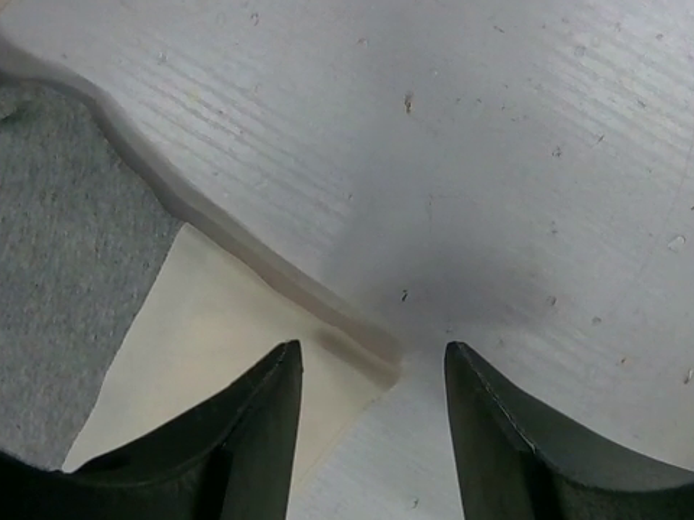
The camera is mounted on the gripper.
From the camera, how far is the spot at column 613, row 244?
14.3 cm
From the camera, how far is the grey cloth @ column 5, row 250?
18.4 cm
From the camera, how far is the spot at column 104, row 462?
7.3 cm
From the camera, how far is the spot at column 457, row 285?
15.6 cm
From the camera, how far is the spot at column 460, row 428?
12.3 cm
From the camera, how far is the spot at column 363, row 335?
16.9 cm
